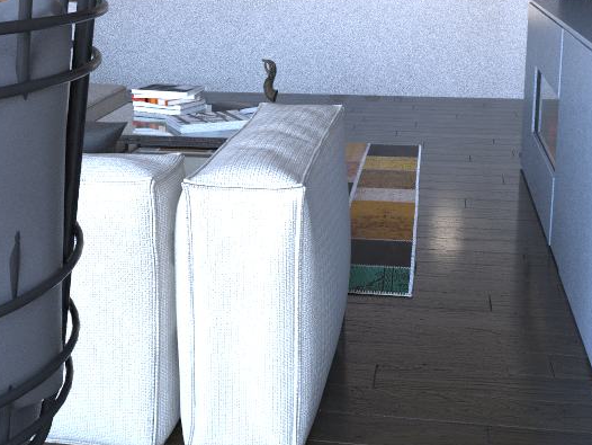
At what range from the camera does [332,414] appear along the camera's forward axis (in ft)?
8.23

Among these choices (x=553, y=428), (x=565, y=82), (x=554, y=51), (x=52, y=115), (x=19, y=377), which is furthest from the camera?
(x=554, y=51)

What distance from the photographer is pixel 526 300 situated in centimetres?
328

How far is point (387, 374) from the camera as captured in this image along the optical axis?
2.73 metres

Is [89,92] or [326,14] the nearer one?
[89,92]

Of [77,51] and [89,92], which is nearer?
[77,51]

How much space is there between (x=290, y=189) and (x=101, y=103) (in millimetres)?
3134

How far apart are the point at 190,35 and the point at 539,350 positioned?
194 inches

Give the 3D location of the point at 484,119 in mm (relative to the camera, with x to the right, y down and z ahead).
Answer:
(1178, -644, 6296)

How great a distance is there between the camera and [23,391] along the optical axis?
3.25ft

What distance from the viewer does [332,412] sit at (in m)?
2.51

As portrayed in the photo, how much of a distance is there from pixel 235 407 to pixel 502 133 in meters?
4.02

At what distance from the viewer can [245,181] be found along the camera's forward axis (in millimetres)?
2098

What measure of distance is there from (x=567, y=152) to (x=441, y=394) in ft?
3.65

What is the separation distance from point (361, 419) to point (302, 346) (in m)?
0.39

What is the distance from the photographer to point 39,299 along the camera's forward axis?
1.00 m

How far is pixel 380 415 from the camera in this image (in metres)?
2.51

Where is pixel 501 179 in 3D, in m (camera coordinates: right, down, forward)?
(0.98, -0.21, 4.81)

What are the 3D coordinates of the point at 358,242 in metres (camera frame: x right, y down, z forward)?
(0.23, 0.07, 3.81)

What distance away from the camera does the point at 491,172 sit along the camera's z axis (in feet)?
16.2

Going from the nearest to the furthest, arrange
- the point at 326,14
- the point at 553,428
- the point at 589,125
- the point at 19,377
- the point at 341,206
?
1. the point at 19,377
2. the point at 553,428
3. the point at 341,206
4. the point at 589,125
5. the point at 326,14

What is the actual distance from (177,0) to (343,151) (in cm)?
466

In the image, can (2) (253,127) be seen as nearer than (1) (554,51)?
Yes
